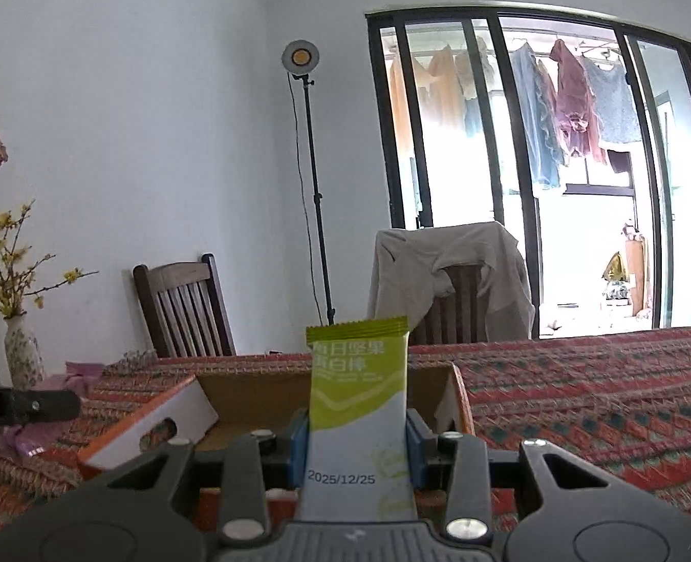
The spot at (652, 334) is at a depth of 0.57 meters.
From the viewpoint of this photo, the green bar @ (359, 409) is 0.12 meters away.
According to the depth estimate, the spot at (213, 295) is 1.29 meters from the camera.
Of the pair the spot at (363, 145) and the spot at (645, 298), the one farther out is the spot at (645, 298).
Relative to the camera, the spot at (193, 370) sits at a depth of 0.71 meters.
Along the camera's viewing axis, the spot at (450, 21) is 1.88 meters out.
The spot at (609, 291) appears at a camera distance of 3.18 meters.
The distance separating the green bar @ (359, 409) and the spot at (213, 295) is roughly 1.26 meters.
